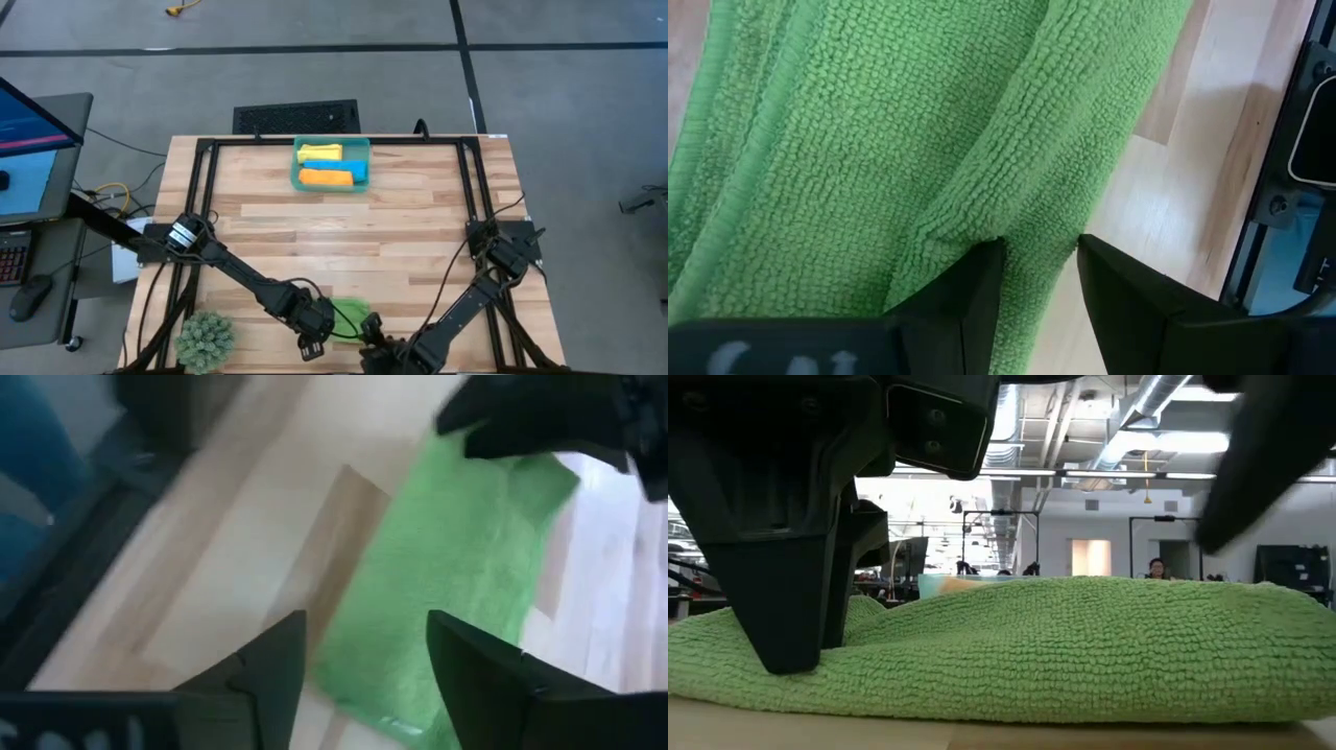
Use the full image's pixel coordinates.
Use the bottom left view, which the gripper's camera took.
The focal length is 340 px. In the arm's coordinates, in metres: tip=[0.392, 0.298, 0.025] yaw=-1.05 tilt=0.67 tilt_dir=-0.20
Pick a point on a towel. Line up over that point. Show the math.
Towel: pixel (449, 583)
Spot straight below the gripper: (317, 617)
Gap right in the picture ~ 0.074 m
Gap up in the picture ~ 0.016 m
Picture right, in the arm's axes = (cos(yaw), sin(yaw)) = (cos(-1.05), sin(-1.05)) = (0.498, -0.867)
Picture up, in the arm's axes = (-sin(yaw), cos(yaw)) = (0.867, 0.498)
Move = gap right * picture right + gap up * picture up = 0.074 * (0.498, -0.867) + 0.016 * (0.867, 0.498) = (0.051, -0.056) m
Goal = tip + move = (0.392, 0.298) + (0.051, -0.056) = (0.443, 0.242) m
Length of the move = sqrt(0.051**2 + (-0.056)**2) = 0.076 m
Lined up before moving (within 0.02 m)? 0.076 >= 0.02, so no
